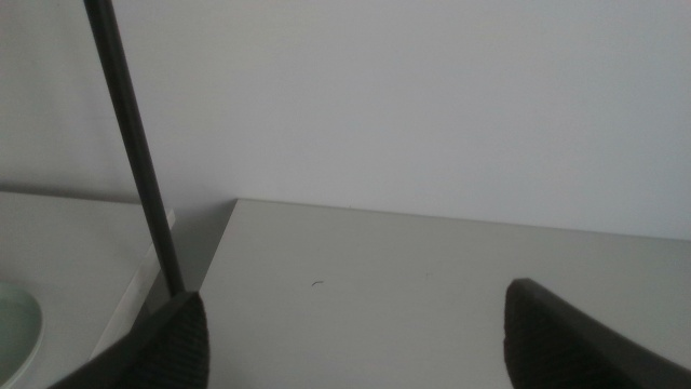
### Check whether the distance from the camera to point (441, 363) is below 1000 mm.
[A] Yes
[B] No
[A]

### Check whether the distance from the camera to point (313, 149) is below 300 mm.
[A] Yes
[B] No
[B]

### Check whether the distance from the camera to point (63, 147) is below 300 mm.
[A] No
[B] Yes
[A]

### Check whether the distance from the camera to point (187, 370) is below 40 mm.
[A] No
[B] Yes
[A]

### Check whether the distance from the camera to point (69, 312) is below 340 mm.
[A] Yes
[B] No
[B]

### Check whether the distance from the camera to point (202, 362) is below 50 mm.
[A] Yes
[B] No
[B]

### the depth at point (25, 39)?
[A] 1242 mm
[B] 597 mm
[B]

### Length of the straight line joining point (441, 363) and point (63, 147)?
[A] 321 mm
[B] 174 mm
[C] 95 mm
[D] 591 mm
[D]

